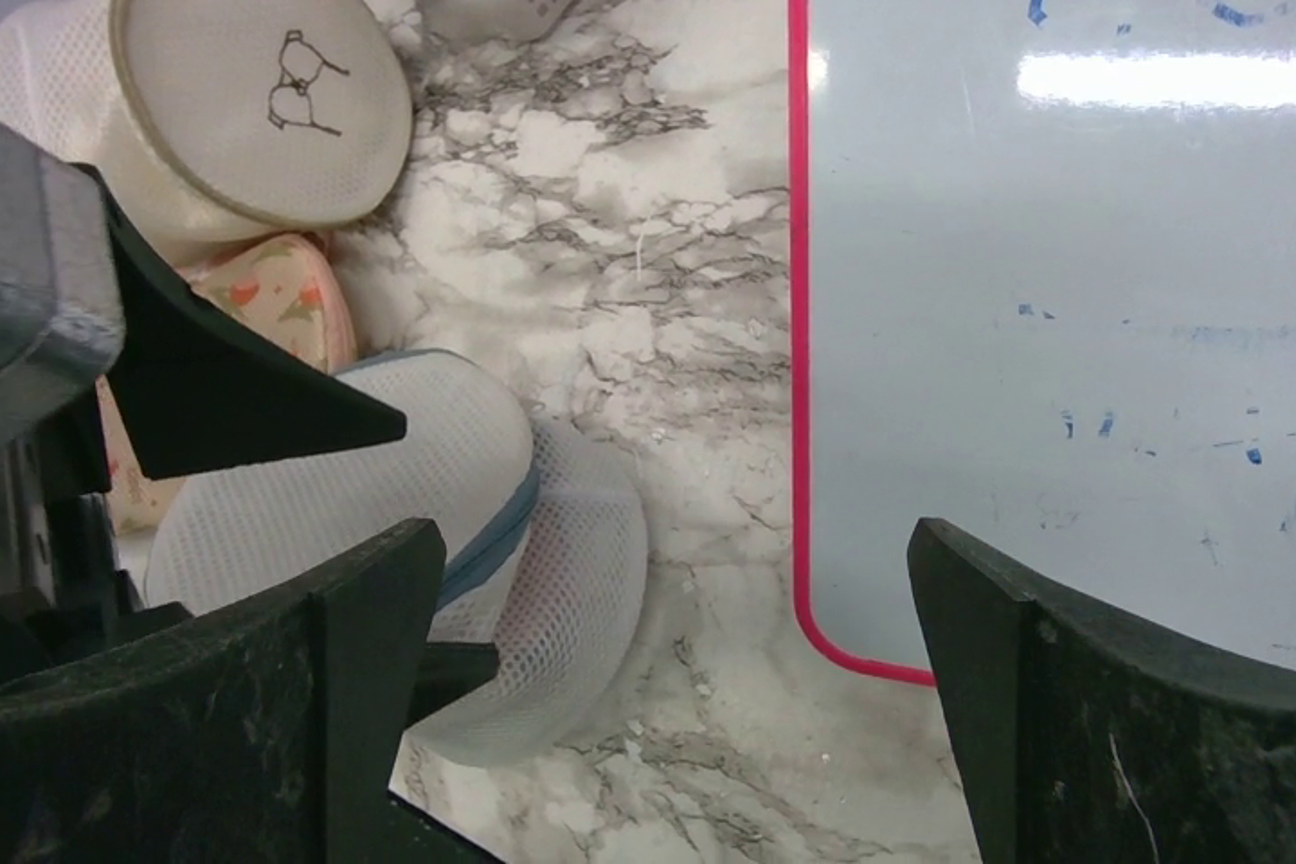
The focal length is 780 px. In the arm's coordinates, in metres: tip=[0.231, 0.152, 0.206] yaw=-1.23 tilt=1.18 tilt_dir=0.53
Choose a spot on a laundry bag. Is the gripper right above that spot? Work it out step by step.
Laundry bag: at (231, 107)
Going straight down, the gripper lands at: (843, 582)
Offset right in the image: about -0.303 m
Offset up in the image: about 0.255 m
Image right, in the arm's axes = (cos(yaw), sin(yaw)) = (cos(-1.23), sin(-1.23)) = (0.334, -0.942)
Image up, in the arm's axes = (-sin(yaw), cos(yaw)) = (0.942, 0.334)
Move = offset right * image right + offset up * image up = -0.303 * (0.334, -0.942) + 0.255 * (0.942, 0.334) = (0.139, 0.371) m
Goal = tip + move = (0.231, 0.152) + (0.139, 0.371) = (0.370, 0.523) m
Length of the move = sqrt(0.139^2 + 0.371^2) = 0.396 m
Lined up (within 0.02 m)? 0.396 >= 0.02, so no
